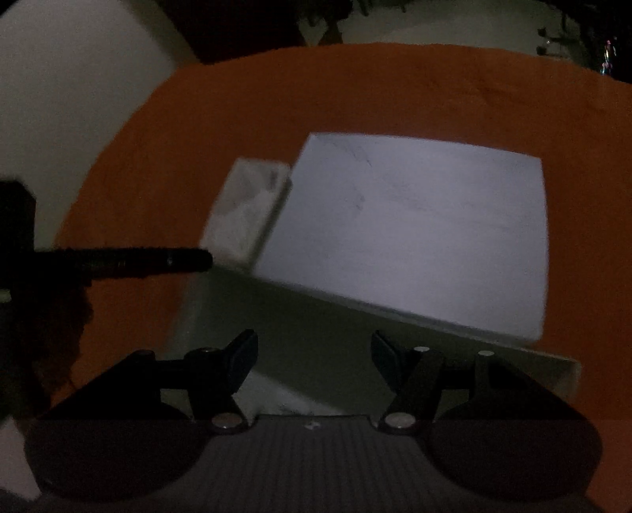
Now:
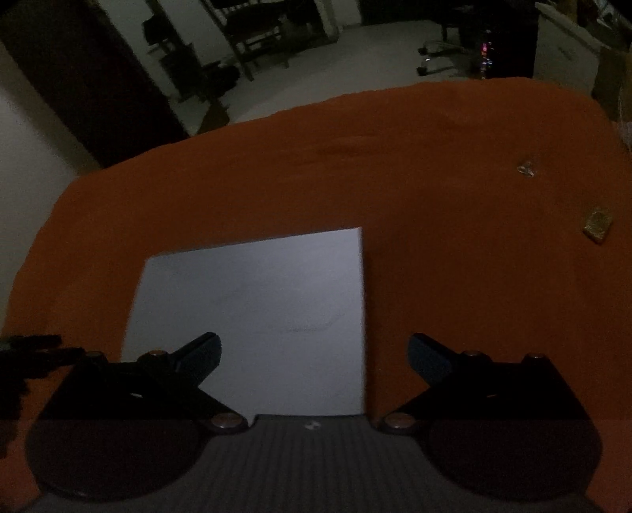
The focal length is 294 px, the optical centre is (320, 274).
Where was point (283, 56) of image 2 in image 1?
[399, 2]
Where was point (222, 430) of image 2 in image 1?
on the gripper
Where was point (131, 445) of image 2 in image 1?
on the gripper
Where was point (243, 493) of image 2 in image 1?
on the gripper
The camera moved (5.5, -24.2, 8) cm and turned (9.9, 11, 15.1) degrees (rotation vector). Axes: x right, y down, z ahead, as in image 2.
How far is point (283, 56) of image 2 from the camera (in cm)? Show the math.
Same point in image 1: (399, 2)
Lens distortion: too large to triangulate
Estimated depth ≈ 207.3 cm
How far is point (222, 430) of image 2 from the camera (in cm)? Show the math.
Same point in image 1: it moves with the camera, so can't triangulate
Estimated depth ≈ 5.6 cm
